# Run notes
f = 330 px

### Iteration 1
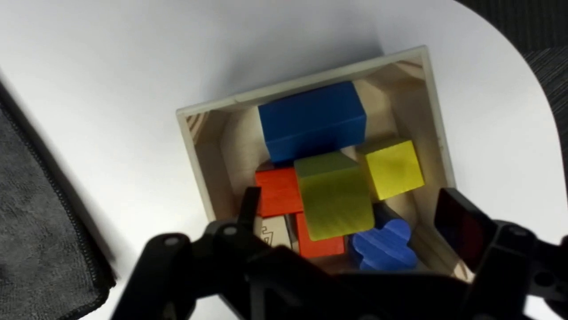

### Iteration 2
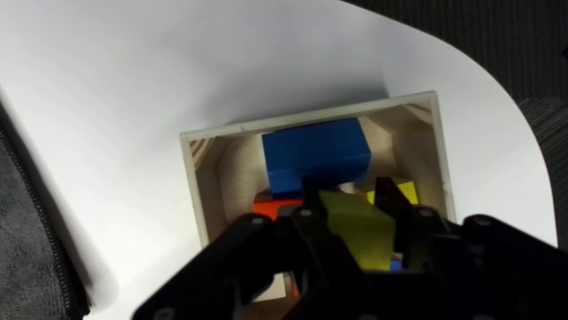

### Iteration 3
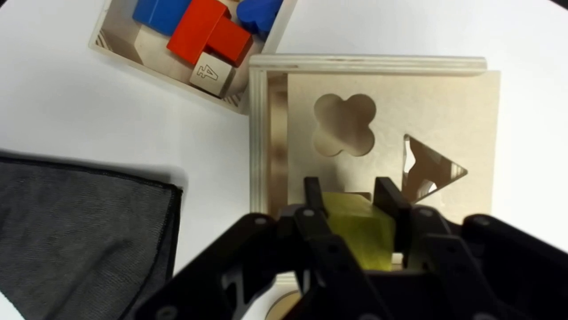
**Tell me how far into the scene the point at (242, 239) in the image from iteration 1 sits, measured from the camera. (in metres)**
0.110 m

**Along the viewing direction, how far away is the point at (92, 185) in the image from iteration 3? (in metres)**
0.330 m

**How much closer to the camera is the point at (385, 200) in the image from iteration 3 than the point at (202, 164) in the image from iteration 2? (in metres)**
0.024 m

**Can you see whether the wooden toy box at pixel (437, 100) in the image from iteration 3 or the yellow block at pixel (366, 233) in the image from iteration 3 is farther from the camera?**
the wooden toy box

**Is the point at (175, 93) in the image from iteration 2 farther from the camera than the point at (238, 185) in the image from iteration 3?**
no

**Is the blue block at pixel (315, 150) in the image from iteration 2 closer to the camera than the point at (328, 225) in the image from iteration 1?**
no

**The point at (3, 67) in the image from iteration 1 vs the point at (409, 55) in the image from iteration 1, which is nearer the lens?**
the point at (409, 55) in the image from iteration 1

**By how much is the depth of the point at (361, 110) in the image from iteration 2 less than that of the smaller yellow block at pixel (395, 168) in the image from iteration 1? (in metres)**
0.032 m

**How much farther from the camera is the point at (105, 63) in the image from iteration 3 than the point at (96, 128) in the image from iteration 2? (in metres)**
0.104 m

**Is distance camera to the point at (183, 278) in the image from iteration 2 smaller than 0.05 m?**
no

